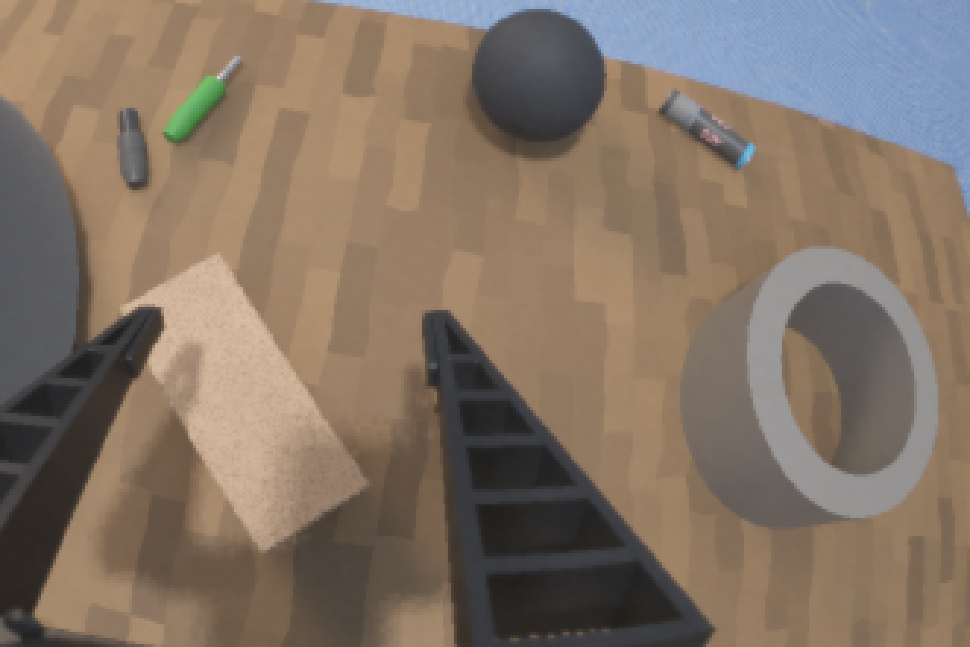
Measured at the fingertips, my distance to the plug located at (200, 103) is 5.6 inches.
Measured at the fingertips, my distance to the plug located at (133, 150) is 5.2 inches.
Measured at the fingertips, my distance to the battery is 9.1 inches.
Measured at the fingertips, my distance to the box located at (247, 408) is 2.1 inches.
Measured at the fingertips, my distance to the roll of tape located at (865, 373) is 9.7 inches.
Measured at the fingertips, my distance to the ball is 5.6 inches.
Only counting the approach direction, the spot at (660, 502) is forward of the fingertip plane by 1.1 inches.
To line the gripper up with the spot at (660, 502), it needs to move 5.0 inches right.
